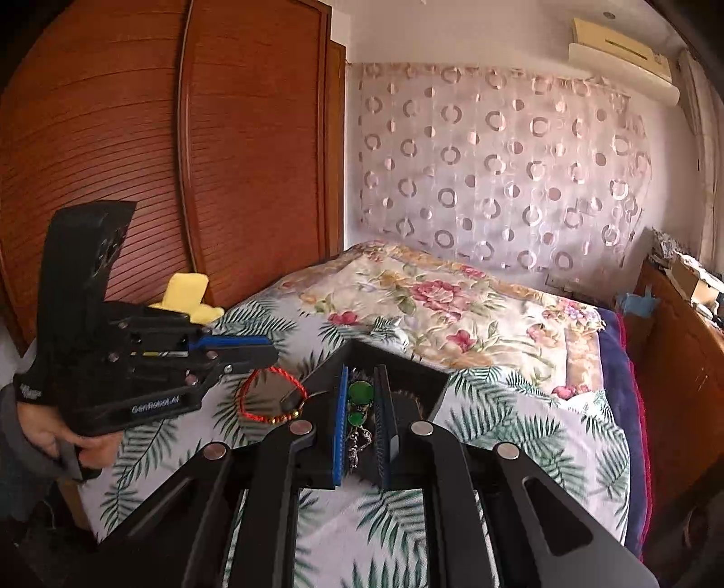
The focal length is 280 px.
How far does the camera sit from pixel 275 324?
1.499 ft

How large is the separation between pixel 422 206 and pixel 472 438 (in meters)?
1.990

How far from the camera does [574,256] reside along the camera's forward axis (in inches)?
59.21

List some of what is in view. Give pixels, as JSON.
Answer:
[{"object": "red cord bracelet", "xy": [267, 394]}]

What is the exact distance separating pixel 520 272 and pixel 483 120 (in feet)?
3.699

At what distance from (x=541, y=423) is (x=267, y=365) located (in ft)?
1.041

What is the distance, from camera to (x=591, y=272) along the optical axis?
4.785 feet

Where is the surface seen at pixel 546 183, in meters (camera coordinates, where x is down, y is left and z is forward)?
(-0.811, -1.240, 1.429)

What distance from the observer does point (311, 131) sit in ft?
3.618

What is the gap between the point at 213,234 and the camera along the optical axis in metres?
0.879

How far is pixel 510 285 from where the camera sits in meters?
1.217

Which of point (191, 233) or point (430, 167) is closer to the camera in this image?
point (191, 233)

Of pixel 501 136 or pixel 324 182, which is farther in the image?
pixel 501 136

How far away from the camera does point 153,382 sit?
10.7cm

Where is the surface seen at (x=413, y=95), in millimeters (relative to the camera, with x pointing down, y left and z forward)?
(-1557, -389, 1608)

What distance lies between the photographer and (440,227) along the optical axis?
2004mm

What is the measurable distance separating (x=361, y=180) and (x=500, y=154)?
1142mm

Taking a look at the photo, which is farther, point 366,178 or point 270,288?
point 366,178
